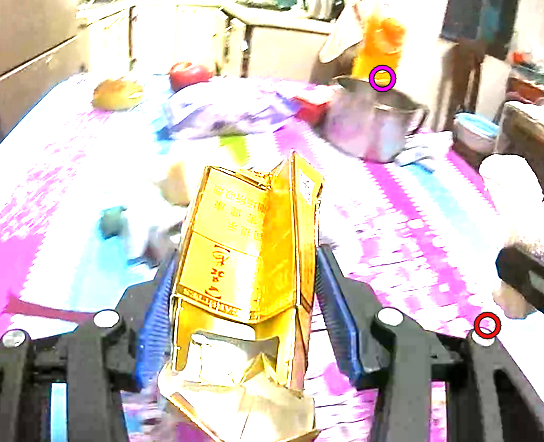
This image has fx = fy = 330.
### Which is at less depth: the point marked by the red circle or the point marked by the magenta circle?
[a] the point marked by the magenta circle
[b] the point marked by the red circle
b

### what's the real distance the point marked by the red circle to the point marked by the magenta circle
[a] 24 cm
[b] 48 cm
b

